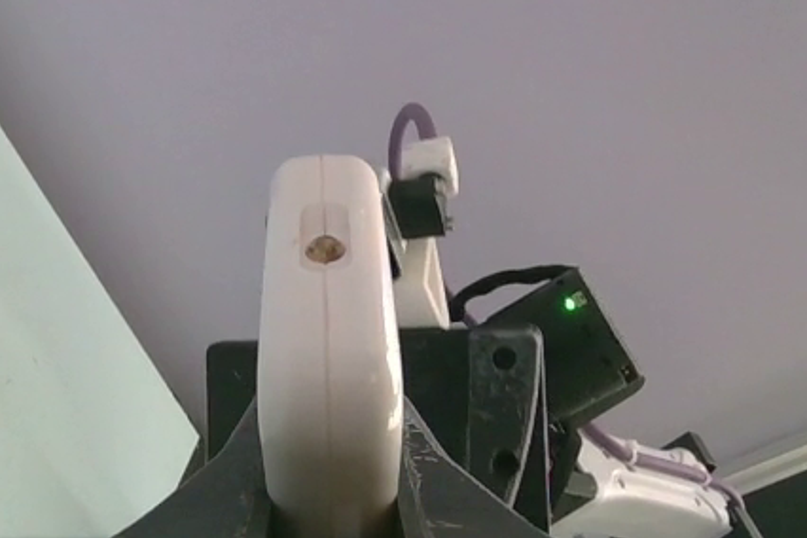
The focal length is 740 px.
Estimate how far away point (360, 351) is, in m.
0.091
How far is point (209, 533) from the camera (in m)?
0.085
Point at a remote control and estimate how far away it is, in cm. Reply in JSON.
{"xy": [330, 273], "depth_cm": 10.0}
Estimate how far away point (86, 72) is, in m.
0.712
